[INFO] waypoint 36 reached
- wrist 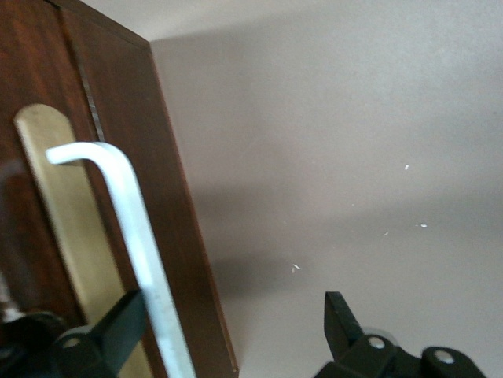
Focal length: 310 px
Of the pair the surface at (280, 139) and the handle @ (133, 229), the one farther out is the surface at (280, 139).
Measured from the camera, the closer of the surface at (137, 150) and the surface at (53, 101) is the surface at (53, 101).
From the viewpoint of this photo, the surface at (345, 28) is 9.8 inches away.
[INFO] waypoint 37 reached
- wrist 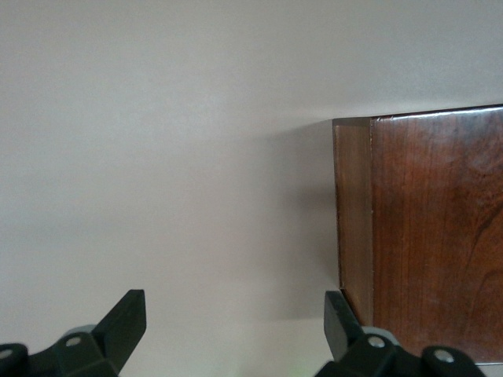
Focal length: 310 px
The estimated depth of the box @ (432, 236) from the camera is 14.7 inches.
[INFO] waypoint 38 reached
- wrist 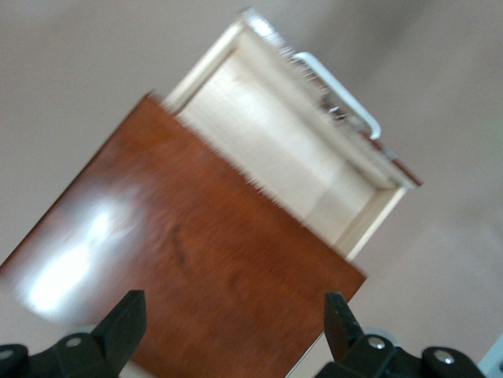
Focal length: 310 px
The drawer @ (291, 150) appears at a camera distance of 19.2 inches.
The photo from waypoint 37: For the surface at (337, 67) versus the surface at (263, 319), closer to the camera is the surface at (337, 67).
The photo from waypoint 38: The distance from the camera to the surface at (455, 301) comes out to 26.1 inches.
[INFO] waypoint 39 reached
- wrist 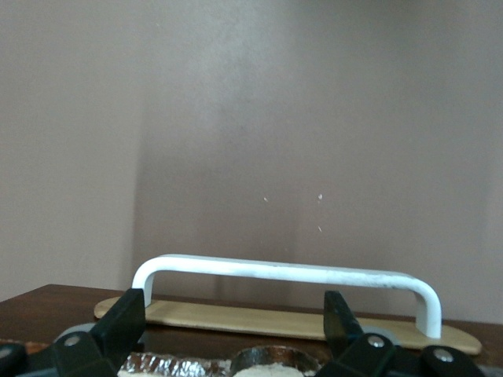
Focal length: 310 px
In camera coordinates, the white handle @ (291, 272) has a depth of 7.3 inches.
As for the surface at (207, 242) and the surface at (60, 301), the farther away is the surface at (207, 242).
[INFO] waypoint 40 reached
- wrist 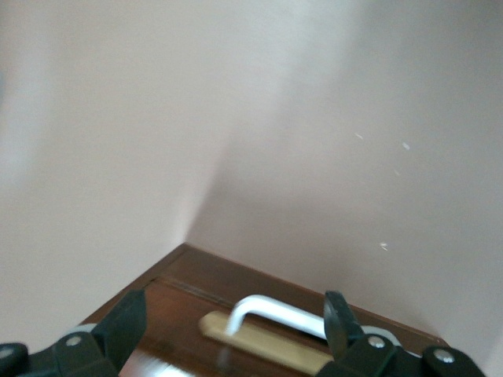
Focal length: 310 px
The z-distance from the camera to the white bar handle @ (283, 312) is 9.1 inches.
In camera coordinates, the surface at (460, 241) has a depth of 14.3 inches.
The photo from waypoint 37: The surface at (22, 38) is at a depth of 21.5 inches.
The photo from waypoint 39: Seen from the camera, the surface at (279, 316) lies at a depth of 7.2 inches.
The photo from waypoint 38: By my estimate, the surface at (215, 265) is 13.8 inches from the camera.
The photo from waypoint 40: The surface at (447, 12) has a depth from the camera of 13.3 inches.
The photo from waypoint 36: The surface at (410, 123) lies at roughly 10.1 inches from the camera.
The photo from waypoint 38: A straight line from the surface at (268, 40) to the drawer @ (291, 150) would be 6.8 inches long.
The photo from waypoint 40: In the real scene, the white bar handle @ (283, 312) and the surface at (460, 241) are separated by 10.4 inches, point to point.
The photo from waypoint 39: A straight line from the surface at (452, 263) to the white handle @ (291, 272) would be 8.4 inches long.
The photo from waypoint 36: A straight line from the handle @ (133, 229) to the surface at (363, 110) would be 8.3 inches long.
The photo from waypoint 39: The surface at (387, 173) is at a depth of 11.9 inches.
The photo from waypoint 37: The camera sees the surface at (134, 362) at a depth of 27.0 inches.
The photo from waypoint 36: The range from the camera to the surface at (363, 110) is 10.2 inches.
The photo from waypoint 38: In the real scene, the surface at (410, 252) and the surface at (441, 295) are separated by 5.1 inches, point to point.
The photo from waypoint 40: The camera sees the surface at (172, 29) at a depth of 14.7 inches.
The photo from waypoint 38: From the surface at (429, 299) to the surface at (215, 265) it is 21.1 inches.
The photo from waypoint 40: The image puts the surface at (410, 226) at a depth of 14.4 inches.
